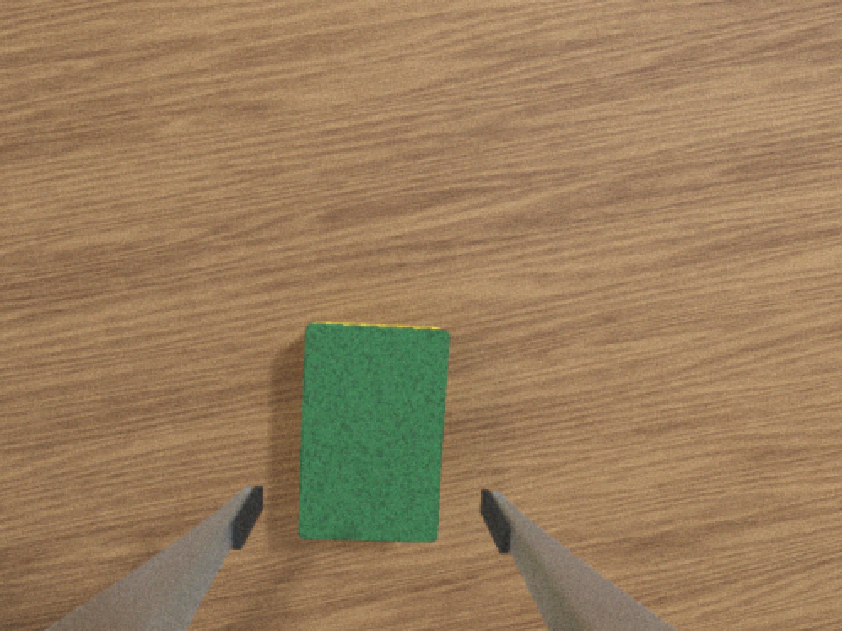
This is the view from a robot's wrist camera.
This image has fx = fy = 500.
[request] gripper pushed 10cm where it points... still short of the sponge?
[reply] Nope
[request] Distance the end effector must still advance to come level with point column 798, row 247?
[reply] 10.3cm
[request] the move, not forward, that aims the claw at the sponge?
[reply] 0.1cm to the left, 0.1cm up
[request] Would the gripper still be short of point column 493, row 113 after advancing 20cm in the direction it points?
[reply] Nope
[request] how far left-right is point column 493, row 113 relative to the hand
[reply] 5.4cm to the right
